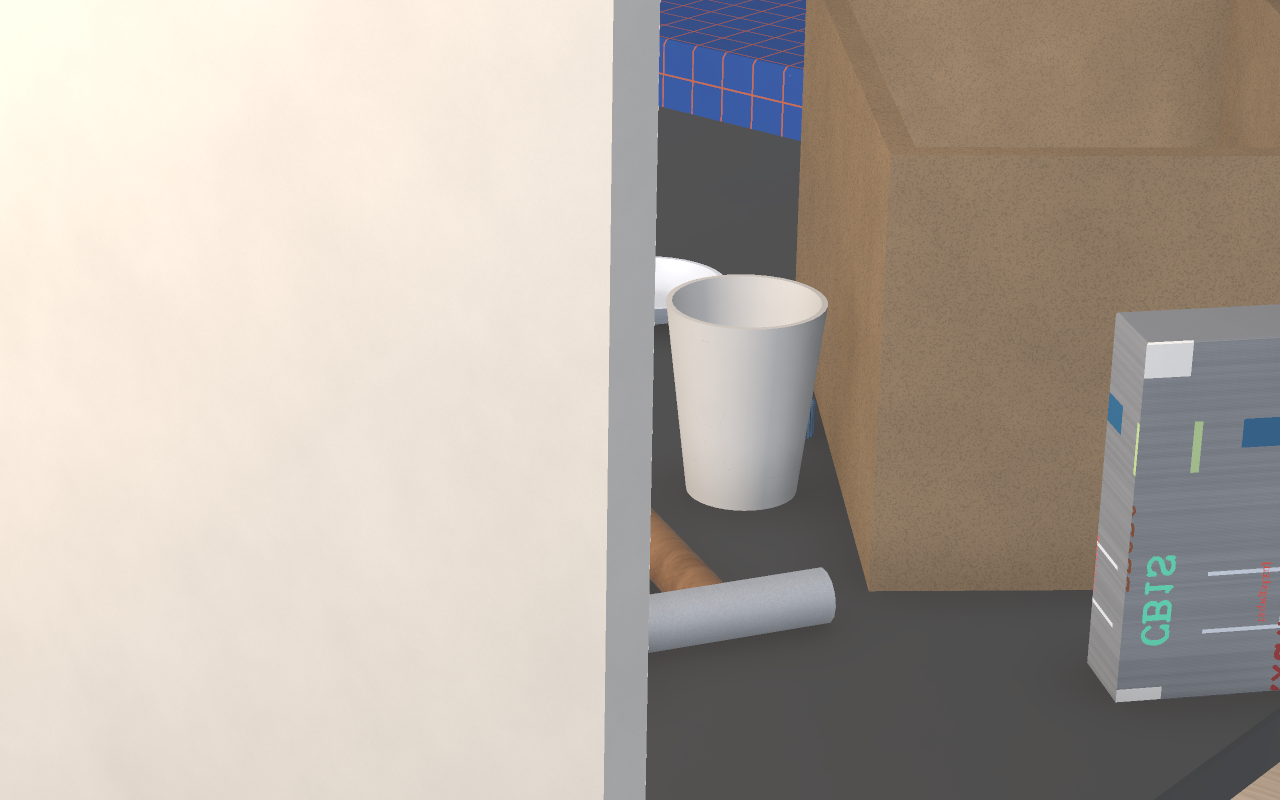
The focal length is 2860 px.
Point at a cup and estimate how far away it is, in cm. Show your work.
Location: (744, 384)
Endpoints: (747, 274), (747, 510)
Span in the image = 510 − 274 = 236 px
True span ≈ 12.5 cm
Distance from the camera = focal length × true span / span in the image = 2860 × 12.5 / 236 = 151.5 cm
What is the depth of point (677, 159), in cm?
203.7
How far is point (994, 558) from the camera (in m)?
1.38
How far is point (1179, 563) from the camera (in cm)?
125.8
